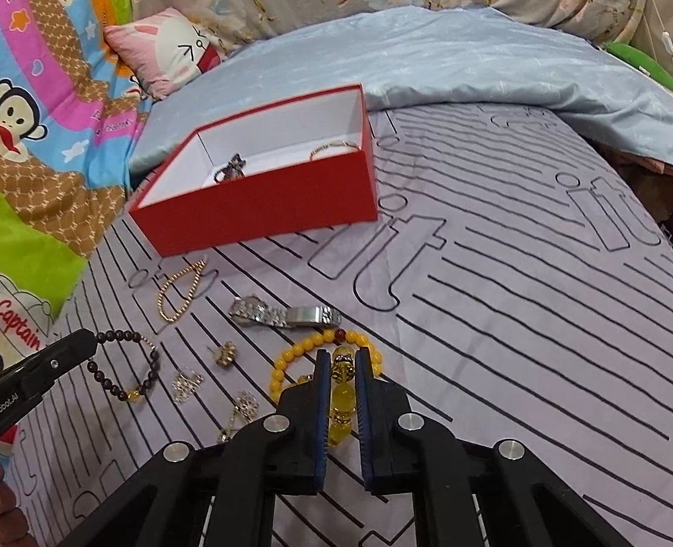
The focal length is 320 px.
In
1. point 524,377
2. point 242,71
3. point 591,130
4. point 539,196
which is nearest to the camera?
point 524,377

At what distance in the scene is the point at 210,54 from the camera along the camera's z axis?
90.9 centimetres

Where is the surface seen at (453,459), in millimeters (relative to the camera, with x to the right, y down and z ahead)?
(25, 40, 59)

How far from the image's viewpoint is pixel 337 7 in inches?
34.05

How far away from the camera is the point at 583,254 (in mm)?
193

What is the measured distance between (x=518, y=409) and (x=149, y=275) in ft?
1.11

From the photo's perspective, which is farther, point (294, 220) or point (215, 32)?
point (215, 32)

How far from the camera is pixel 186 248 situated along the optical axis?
0.30 metres

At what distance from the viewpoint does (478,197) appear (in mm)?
258

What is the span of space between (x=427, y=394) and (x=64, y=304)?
1.400 feet

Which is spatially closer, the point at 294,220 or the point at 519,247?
the point at 519,247

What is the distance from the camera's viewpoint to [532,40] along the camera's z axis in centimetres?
58.2

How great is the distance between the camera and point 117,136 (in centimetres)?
51.7

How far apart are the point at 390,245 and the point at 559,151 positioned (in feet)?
0.78

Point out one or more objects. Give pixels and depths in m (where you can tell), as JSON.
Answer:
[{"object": "light blue quilt", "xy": [447, 64], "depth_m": 0.436}, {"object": "dark brown bead bracelet", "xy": [125, 366]}, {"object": "red box", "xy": [258, 201], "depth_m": 0.253}, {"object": "chunky yellow bead bracelet", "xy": [339, 400]}]

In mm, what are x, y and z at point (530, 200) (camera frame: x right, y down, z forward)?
(167, -65, 241)

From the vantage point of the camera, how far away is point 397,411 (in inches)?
3.16

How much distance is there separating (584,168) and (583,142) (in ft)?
0.26
